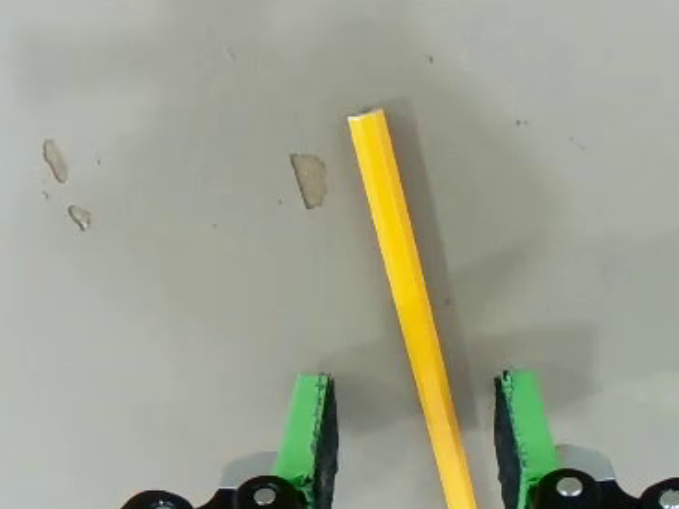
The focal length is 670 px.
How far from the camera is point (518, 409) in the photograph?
0.130 metres

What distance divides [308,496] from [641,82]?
0.360ft

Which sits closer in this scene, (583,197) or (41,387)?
(583,197)

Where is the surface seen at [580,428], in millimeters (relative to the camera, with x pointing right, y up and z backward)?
(64, -47, -168)

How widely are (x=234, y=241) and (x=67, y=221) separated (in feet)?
0.133

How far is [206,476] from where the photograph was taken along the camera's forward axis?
17.6cm

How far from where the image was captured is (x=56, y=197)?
147 mm

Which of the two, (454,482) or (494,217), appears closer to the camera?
(494,217)

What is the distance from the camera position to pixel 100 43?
0.133m

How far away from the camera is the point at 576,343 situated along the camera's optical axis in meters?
0.158

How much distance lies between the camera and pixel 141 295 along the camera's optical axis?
155mm

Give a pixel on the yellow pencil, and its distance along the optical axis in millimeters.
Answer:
[411,300], 148 millimeters

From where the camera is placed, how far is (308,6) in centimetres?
13.0

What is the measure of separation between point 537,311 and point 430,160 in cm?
4.6

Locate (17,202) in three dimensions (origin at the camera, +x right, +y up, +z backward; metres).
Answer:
(-0.077, 0.012, -0.147)

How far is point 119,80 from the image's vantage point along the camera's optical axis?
136 mm

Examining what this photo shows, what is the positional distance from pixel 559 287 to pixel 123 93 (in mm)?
109
